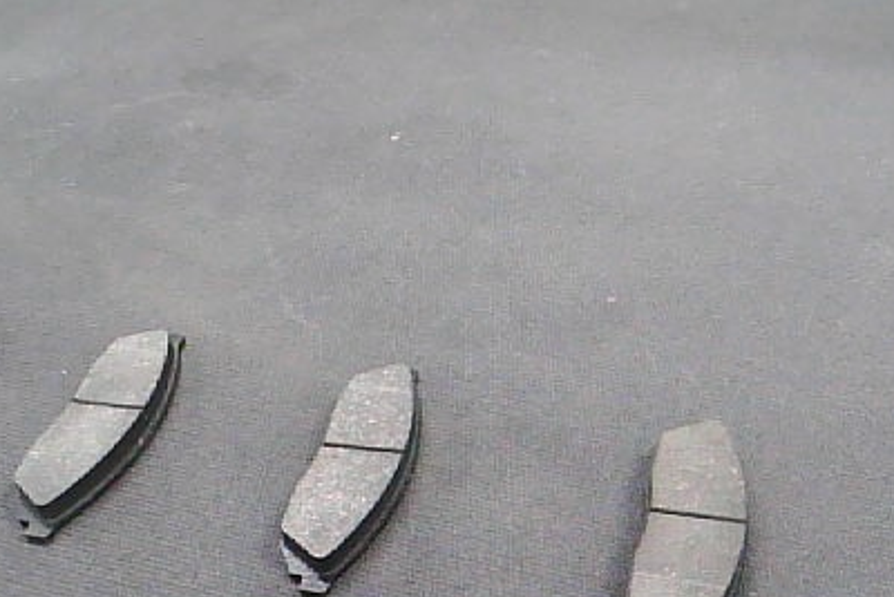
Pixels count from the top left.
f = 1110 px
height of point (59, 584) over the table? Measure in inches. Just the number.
0.0
